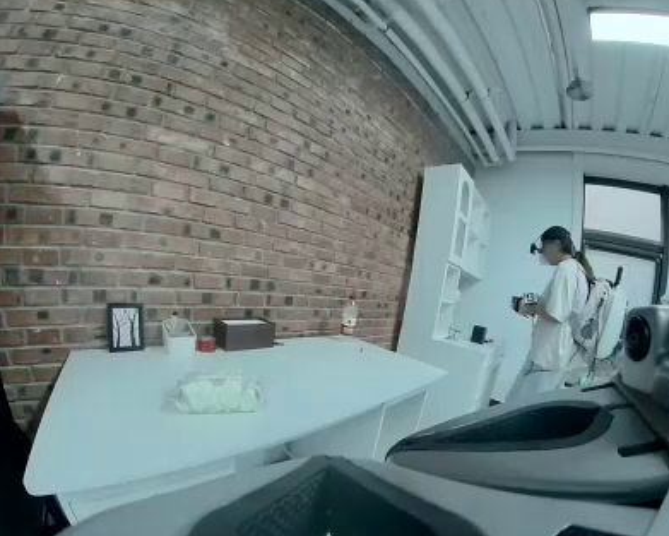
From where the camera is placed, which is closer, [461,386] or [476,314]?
[461,386]

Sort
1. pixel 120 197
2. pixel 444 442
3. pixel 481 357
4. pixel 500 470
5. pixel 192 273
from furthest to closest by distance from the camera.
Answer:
pixel 481 357 > pixel 192 273 > pixel 120 197 > pixel 444 442 > pixel 500 470

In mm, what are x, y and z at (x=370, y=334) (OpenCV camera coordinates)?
(230, 415, 1579)

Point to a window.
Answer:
(640,247)

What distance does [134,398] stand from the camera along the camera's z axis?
40.7 cm

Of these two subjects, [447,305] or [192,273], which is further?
[447,305]

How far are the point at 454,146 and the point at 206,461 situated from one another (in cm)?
285.4

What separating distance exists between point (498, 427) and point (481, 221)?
2.410 m

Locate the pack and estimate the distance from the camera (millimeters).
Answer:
[218,394], 424 millimeters

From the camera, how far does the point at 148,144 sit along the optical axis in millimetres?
706

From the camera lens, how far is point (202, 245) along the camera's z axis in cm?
85.5

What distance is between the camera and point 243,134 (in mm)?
938

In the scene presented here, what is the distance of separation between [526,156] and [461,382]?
248.1 cm

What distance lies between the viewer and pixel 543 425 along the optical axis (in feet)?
0.252

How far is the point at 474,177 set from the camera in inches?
106.66

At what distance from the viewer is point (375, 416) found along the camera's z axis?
0.720m

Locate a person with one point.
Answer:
(560, 317)

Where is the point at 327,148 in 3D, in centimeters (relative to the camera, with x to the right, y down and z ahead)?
(-3.0, -57.7, 123.7)

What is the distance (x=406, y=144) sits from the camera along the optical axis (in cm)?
173.0

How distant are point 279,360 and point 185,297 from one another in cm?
39.5
